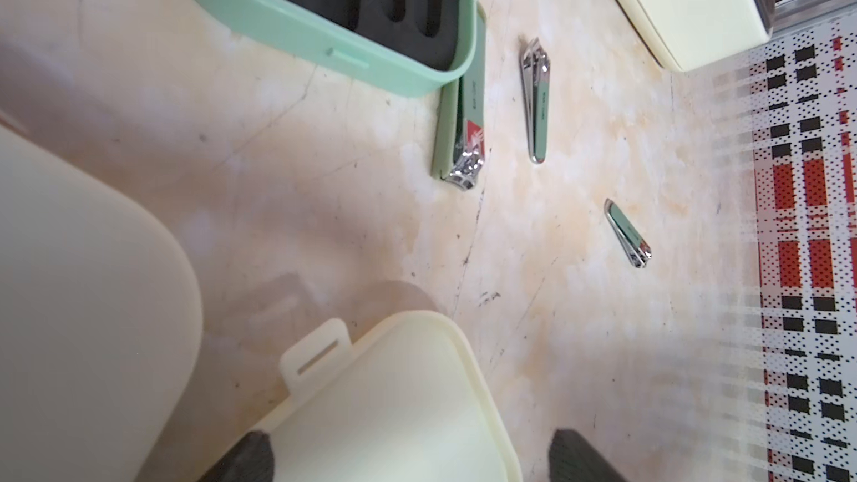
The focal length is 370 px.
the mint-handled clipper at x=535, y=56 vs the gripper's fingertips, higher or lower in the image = higher
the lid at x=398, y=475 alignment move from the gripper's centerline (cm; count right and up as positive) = (0, -3)
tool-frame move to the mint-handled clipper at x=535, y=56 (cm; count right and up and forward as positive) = (7, 8, 15)
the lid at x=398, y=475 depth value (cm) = 12
